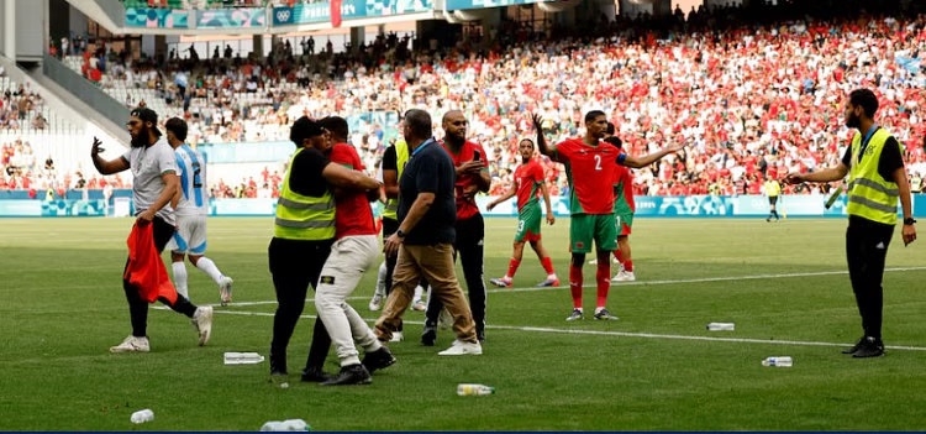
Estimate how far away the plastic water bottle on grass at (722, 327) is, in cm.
1435.2
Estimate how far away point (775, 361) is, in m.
11.531
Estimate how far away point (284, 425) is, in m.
8.406
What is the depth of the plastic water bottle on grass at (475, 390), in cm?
1008.6
